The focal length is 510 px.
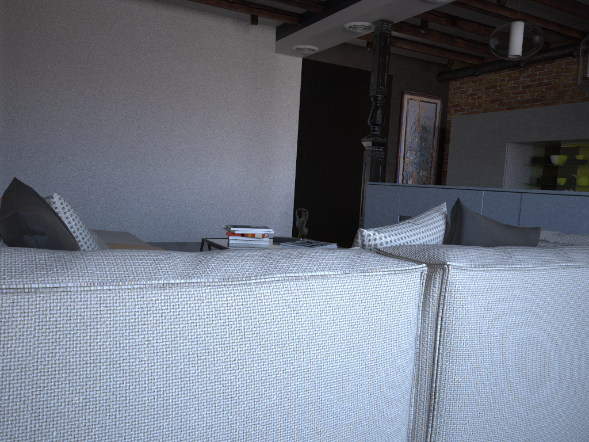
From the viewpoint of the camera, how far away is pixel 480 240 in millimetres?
1577

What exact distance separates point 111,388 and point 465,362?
0.76 m

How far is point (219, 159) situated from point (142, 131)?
0.97 m

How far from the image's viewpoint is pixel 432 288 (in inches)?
44.6

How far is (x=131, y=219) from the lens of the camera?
5.84m

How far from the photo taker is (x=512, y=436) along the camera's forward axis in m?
1.21

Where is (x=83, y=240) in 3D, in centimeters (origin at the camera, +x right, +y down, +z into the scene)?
(-67, 5, 161)

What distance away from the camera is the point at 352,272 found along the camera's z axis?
101cm

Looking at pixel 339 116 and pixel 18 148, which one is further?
pixel 339 116

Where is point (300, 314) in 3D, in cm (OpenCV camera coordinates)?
(1, 16, 93)

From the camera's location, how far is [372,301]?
1.02 m

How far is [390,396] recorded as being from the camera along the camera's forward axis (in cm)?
105

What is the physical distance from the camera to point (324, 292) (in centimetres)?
97

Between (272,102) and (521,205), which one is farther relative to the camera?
(272,102)

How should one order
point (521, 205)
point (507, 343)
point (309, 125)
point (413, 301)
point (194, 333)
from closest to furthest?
point (194, 333)
point (413, 301)
point (507, 343)
point (521, 205)
point (309, 125)

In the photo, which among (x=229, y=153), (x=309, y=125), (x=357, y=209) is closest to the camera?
(x=229, y=153)

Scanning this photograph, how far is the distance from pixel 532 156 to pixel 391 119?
2.01m

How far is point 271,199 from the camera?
6662 millimetres

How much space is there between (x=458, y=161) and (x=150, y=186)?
3971 millimetres

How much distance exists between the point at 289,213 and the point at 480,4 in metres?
3.29

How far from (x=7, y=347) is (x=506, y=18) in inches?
226

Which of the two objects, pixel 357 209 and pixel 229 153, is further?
pixel 357 209

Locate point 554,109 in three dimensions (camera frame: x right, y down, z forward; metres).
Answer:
(2.85, -1.26, 5.59)
